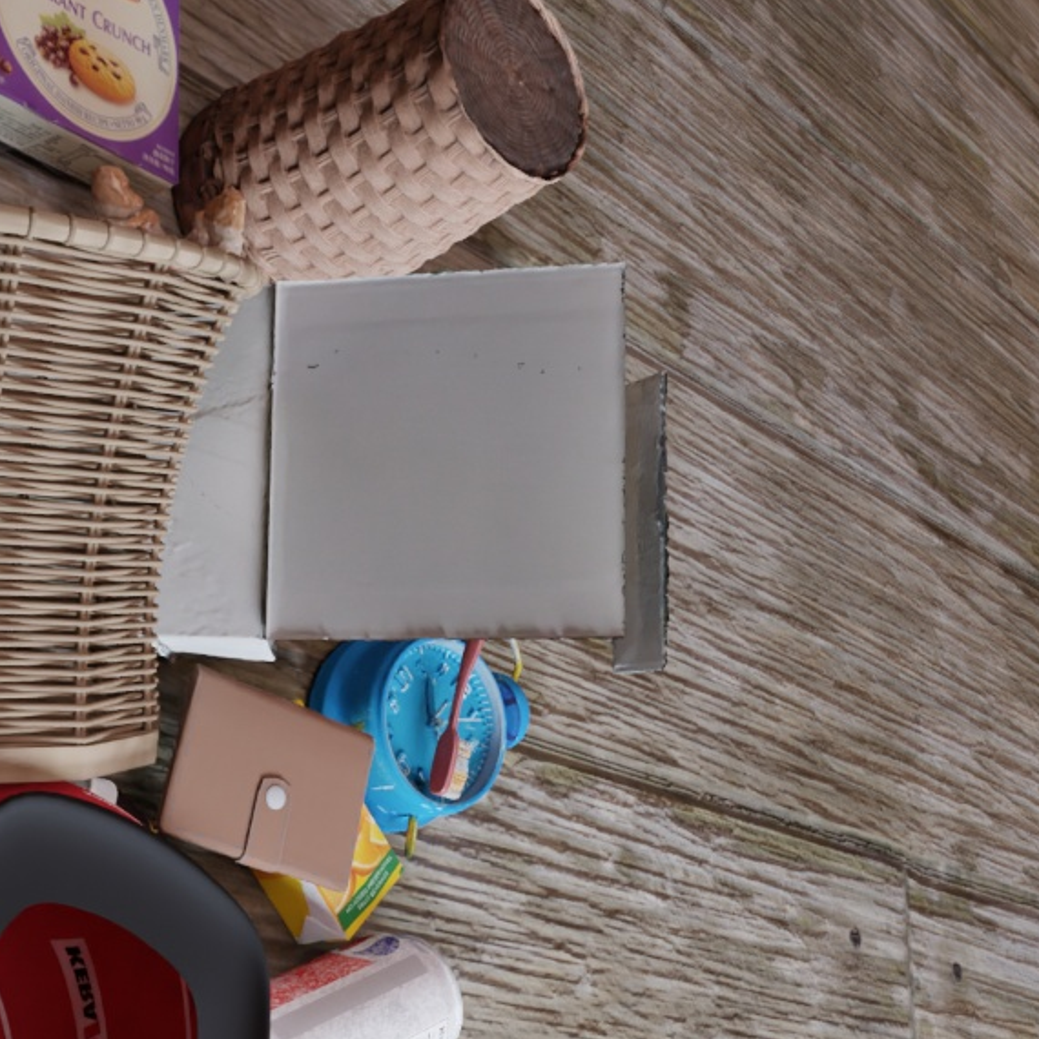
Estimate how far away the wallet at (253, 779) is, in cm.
85.2
